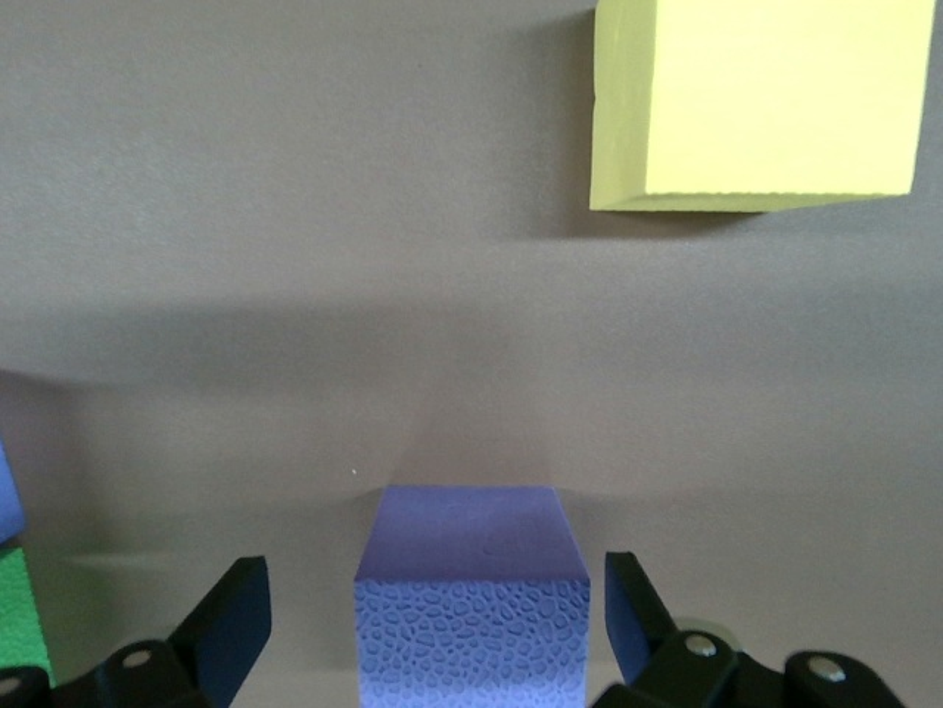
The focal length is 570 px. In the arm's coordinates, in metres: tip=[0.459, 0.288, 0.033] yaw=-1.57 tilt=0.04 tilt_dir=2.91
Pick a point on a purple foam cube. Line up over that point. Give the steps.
Purple foam cube: pixel (473, 581)
Where the gripper would land: (437, 564)
Offset right in the image ≈ 0.011 m
Offset up in the image ≈ 0.004 m
Image right, in the arm's axes = (cos(yaw), sin(yaw)) = (cos(-1.57), sin(-1.57)) = (0.001, -1.000)
Image up, in the arm's axes = (-sin(yaw), cos(yaw)) = (1.000, 0.001)
Move = offset right · image right + offset up · image up = 0.011 · (0.001, -1.000) + 0.004 · (1.000, 0.001) = (0.004, -0.011) m
Goal = tip + move = (0.459, 0.288) + (0.004, -0.011) = (0.463, 0.277) m
Distance to move = √(0.004² + (-0.011)²) = 0.012 m
Already lined up (within 0.02 m)? 0.012 < 0.02, so yes
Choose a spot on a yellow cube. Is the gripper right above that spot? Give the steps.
Yellow cube: pixel (738, 103)
Where the gripper would land: (437, 564)
Offset right in the image ≈ 0.070 m
Offset up in the image ≈ 0.119 m
Image right, in the arm's axes = (cos(yaw), sin(yaw)) = (cos(-1.57), sin(-1.57)) = (0.001, -1.000)
Image up, in the arm's axes = (-sin(yaw), cos(yaw)) = (1.000, 0.001)
Move = offset right · image right + offset up · image up = 0.070 · (0.001, -1.000) + 0.119 · (1.000, 0.001) = (0.119, -0.070) m
Goal = tip + move = (0.459, 0.288) + (0.119, -0.070) = (0.578, 0.218) m
Distance to move = √(0.119² + (-0.070)²) = 0.138 m
Lined up (within 0.02 m)? 0.138 ≥ 0.02, so no
